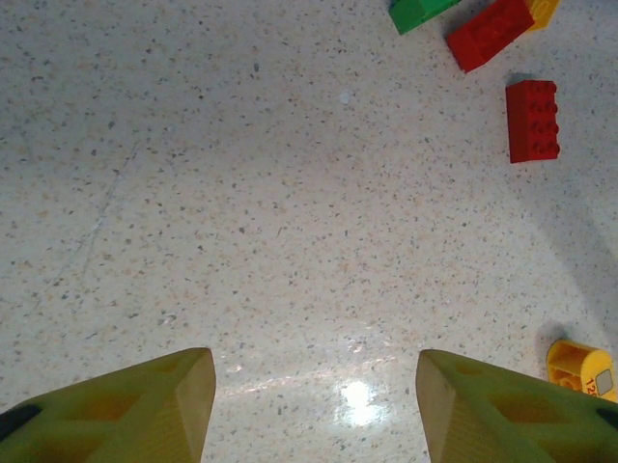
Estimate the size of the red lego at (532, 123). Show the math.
Real span ≈ 6.2 cm
Endpoints: (530, 80), (534, 159)
Apparent span = √((534 - 530)² + (159 - 80)²) = 79 px
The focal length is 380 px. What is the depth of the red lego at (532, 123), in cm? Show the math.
Depth = focal length × real span / apparent span = 380 × 6.2 / 79 = 29.8 cm
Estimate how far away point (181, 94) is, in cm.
22.6
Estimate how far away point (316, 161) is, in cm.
25.6
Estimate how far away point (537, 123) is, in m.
0.295
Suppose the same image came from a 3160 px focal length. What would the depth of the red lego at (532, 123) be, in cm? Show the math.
Depth = focal length × real span / apparent span = 3160 × 6.2 / 79 = 248.0 cm
